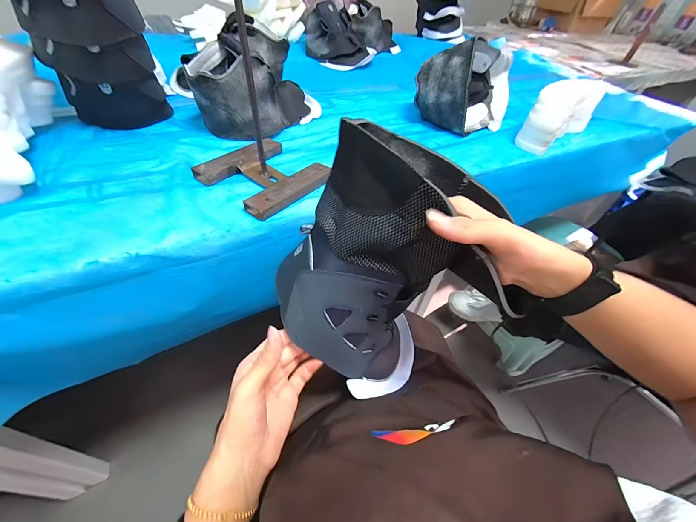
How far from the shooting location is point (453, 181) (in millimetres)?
323

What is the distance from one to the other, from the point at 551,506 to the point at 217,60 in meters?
0.775

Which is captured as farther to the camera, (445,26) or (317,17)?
(445,26)

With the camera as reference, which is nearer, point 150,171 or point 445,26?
point 150,171

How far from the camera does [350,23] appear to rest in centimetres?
101.7

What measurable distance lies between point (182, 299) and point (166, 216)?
0.398 ft

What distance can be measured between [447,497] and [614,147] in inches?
41.03

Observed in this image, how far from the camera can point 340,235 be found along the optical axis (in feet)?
0.975

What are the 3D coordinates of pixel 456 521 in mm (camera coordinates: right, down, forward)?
(65, 157, 176)

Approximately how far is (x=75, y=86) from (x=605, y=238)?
1.434 m

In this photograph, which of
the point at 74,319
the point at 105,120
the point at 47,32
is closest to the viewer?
the point at 74,319

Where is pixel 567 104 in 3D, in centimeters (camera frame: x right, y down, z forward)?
(47.2, -33.7, 63.1)

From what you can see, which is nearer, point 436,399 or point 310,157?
point 436,399

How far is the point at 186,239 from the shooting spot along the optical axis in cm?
38.9

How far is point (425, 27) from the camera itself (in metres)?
1.341

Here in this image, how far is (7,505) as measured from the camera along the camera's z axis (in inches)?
30.25

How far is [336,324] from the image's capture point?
0.330m

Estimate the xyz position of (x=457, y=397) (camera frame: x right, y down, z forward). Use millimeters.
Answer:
(156, 195, 417)

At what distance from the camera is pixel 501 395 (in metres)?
1.057

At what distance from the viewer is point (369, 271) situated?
29.9cm

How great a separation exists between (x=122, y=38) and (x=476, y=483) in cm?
72.7

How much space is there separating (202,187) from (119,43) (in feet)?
0.877

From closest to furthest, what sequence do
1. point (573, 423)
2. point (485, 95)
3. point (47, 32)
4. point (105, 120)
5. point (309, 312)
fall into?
point (309, 312) < point (47, 32) < point (105, 120) < point (485, 95) < point (573, 423)
